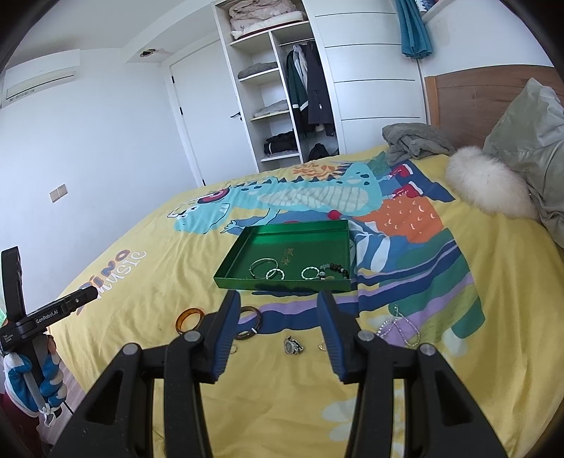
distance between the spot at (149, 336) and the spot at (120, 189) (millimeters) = 1855
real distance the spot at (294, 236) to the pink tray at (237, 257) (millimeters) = No pink tray in this image
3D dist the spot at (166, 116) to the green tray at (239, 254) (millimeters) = 2498
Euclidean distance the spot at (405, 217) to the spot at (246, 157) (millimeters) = 2158
